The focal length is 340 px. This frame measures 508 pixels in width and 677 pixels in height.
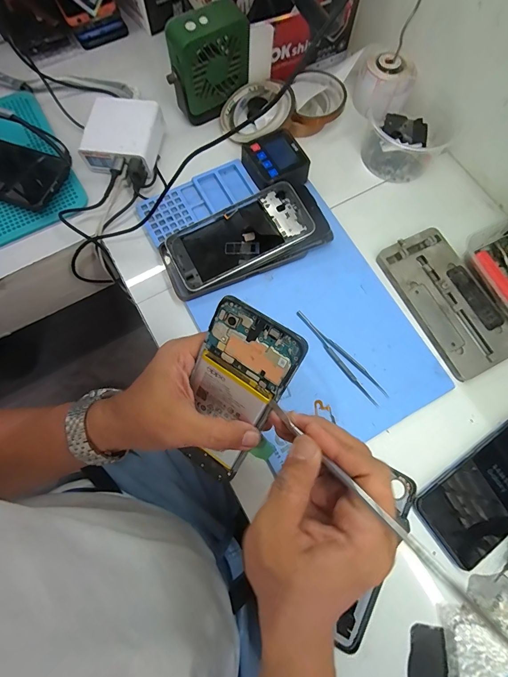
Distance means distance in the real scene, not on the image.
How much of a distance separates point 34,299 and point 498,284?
589 millimetres

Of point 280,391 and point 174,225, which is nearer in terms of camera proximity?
point 280,391

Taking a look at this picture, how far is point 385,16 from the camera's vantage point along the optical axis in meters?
0.460

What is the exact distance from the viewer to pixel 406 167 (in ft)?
1.520

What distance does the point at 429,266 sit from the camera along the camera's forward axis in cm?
40.7

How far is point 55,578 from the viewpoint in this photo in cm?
22.4

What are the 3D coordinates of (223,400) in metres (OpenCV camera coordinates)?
(-0.024, 0.049, 0.267)

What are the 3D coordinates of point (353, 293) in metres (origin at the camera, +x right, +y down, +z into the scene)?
(0.120, -0.054, 0.404)

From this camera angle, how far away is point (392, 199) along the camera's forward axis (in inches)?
17.88

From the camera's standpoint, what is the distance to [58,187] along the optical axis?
1.399 feet

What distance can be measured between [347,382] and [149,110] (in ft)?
1.366

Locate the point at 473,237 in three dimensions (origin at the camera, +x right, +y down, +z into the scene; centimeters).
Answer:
(26.4, -12.2, 40.3)

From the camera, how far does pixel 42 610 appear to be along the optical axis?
8.04 inches

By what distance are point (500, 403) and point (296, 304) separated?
0.252 metres

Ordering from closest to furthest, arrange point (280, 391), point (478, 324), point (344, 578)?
point (344, 578) → point (280, 391) → point (478, 324)

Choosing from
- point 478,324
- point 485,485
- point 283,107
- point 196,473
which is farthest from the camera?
point 485,485

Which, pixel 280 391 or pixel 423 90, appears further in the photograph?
pixel 423 90

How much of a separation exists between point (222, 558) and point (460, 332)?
1.354ft

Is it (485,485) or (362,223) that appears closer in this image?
(362,223)

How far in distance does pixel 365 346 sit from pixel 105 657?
341mm

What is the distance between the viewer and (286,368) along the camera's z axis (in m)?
0.237

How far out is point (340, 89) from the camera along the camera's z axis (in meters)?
0.473

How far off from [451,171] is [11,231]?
590mm
